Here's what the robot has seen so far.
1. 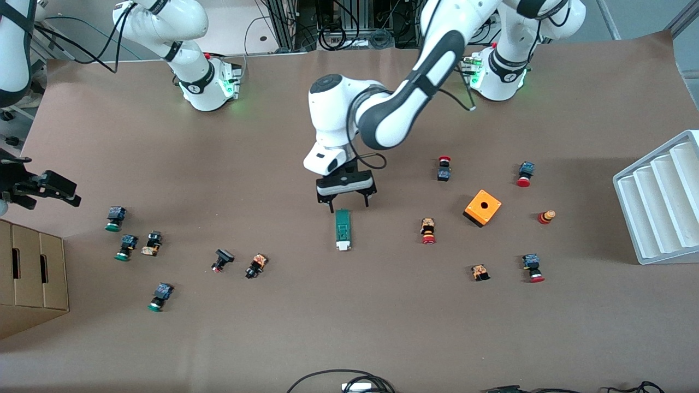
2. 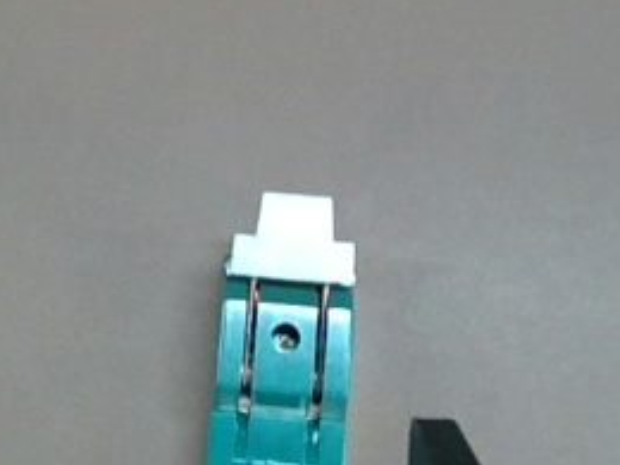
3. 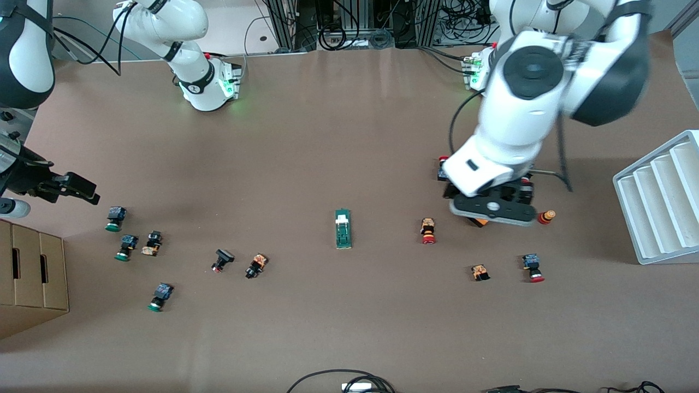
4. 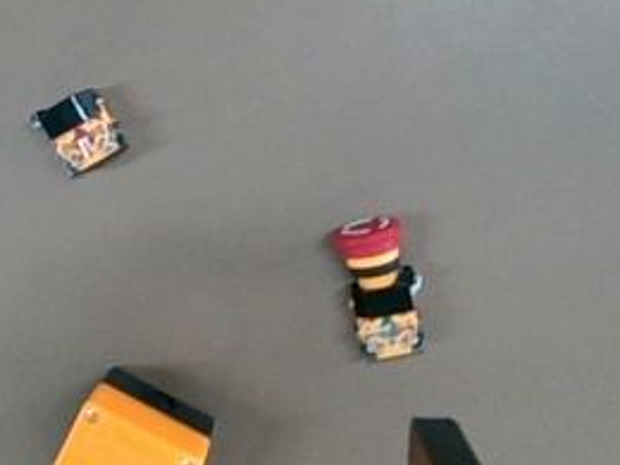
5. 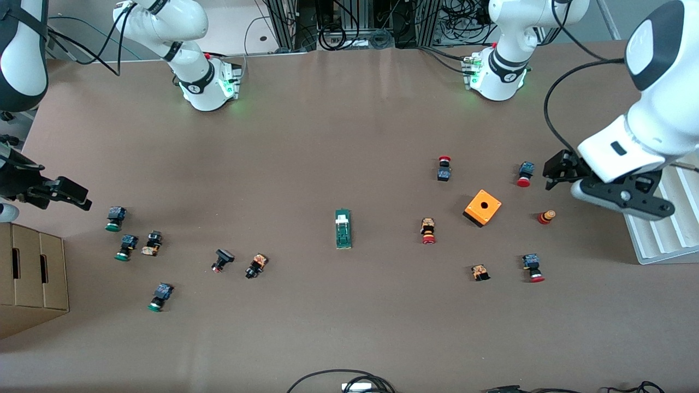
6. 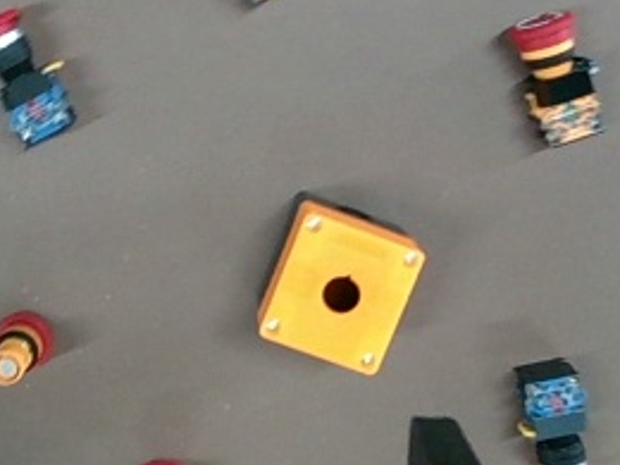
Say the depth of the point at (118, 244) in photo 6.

57.5 cm.

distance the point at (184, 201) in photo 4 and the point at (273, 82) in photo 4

8.6 cm.

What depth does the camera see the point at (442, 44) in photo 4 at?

52.0 cm.

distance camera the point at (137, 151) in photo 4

53.3 cm.

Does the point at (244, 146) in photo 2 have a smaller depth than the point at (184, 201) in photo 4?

Yes.

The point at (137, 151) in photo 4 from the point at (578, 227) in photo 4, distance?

25.4 cm.

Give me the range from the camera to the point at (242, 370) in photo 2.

28.3 cm.

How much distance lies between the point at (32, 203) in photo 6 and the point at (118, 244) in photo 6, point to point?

5.9 cm.

